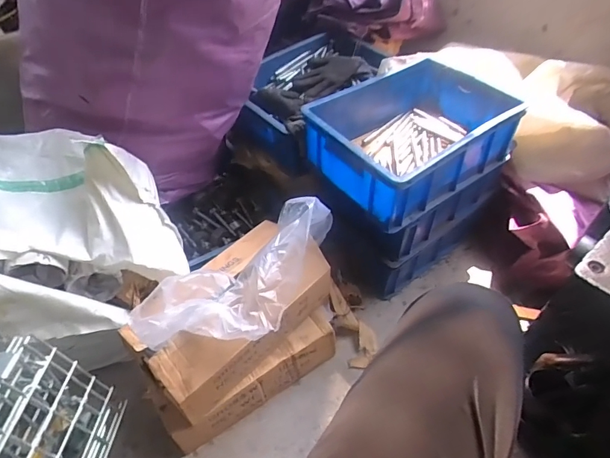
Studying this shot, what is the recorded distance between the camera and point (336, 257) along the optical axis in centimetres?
108.7

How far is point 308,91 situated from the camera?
1080 mm

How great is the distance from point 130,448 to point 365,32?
3.750 ft

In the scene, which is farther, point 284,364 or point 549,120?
point 549,120

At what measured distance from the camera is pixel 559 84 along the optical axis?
3.594 feet

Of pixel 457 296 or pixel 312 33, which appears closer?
pixel 457 296

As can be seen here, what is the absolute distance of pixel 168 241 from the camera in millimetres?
879

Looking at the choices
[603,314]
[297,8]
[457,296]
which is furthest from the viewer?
[297,8]

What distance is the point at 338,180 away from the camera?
91.7cm

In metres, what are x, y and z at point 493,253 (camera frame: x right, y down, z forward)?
(0.488, 0.063, 1.120)

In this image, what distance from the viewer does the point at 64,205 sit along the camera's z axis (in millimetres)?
760

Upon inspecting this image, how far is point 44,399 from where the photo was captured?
0.682 meters

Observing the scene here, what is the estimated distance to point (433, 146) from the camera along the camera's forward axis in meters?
1.016

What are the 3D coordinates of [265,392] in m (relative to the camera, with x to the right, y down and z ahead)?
(-0.080, 0.335, 0.889)

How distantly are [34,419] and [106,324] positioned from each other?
0.597 ft

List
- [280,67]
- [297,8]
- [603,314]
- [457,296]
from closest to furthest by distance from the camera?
[457,296], [603,314], [280,67], [297,8]

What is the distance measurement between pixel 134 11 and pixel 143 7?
0.048 ft

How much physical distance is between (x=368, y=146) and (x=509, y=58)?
1.374 ft

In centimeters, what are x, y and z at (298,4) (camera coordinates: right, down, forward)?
(-1.8, -66.9, 129.1)

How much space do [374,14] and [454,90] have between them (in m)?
0.317

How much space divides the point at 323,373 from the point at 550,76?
0.909m

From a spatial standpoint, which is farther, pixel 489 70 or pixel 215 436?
pixel 489 70

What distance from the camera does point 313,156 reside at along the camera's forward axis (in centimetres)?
96.6
